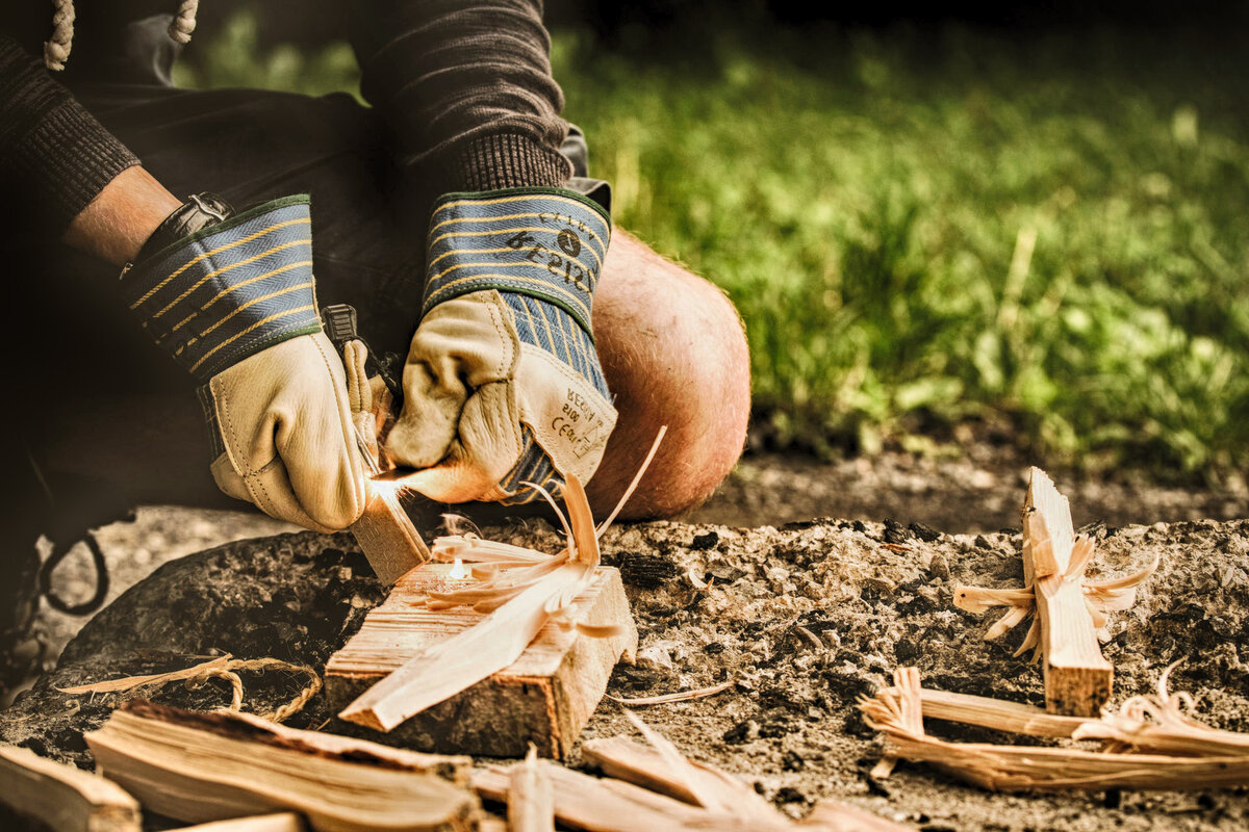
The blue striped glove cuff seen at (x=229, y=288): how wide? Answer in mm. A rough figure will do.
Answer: 102 mm
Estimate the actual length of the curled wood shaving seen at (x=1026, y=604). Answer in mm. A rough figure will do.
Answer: 114 mm
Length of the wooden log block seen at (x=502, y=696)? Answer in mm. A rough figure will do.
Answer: 161 mm
